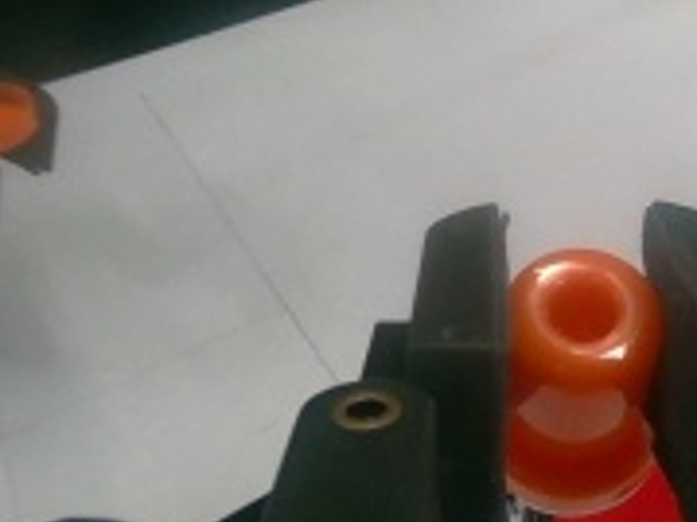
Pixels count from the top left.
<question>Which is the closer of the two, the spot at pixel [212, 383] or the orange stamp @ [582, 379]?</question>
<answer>orange stamp @ [582, 379]</answer>
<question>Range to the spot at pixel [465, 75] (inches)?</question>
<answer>15.7</answer>
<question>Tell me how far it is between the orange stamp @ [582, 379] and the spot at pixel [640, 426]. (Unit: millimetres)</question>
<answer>10</answer>
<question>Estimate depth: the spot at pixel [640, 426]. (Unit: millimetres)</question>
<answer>91</answer>
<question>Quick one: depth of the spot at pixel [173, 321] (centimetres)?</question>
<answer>30.3</answer>
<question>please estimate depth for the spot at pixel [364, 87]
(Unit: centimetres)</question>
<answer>40.8</answer>
